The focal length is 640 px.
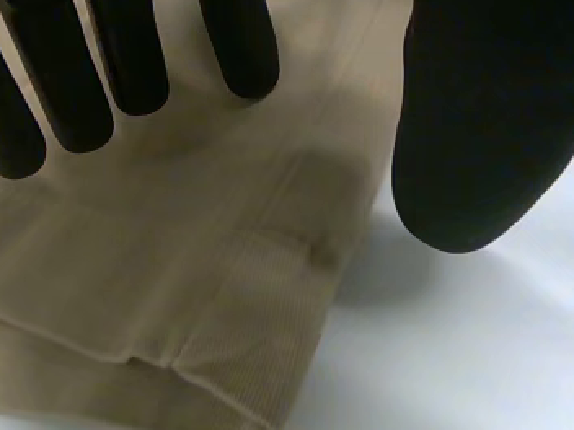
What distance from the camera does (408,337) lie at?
0.23 m

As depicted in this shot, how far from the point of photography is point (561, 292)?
0.24 m

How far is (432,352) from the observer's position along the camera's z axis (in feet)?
0.74

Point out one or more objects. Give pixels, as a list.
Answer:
- hem (175, 302)

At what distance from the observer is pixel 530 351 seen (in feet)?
0.75

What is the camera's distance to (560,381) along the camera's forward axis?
223mm

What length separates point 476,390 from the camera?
220mm
